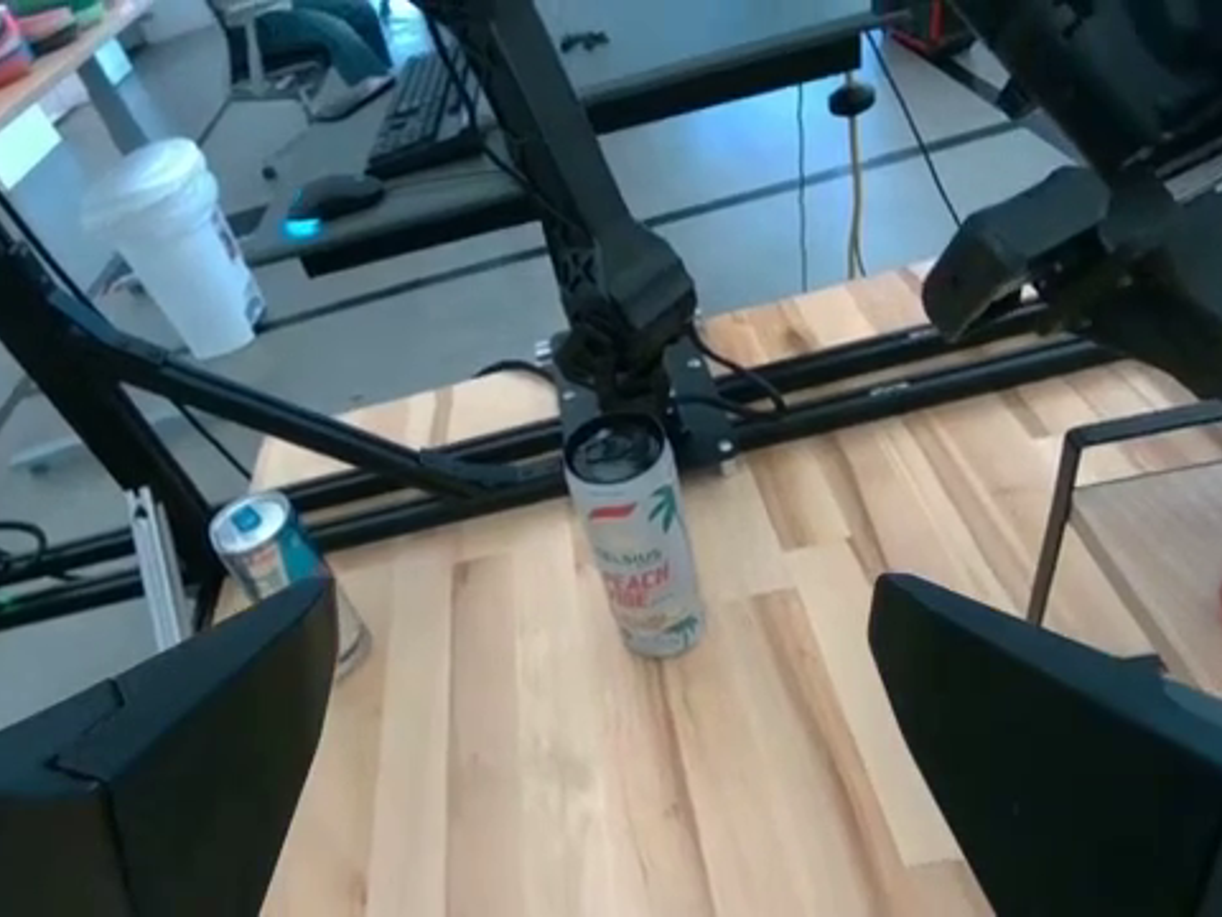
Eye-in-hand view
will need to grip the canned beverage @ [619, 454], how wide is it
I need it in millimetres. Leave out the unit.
50
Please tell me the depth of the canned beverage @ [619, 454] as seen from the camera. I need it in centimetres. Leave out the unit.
42.5
